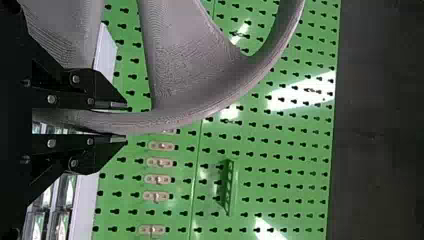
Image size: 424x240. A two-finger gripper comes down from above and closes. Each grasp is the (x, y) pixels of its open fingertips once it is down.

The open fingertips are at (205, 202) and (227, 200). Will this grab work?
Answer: No

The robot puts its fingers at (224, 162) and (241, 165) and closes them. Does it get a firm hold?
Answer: No

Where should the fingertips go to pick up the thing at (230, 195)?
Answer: [[219, 184], [240, 187]]

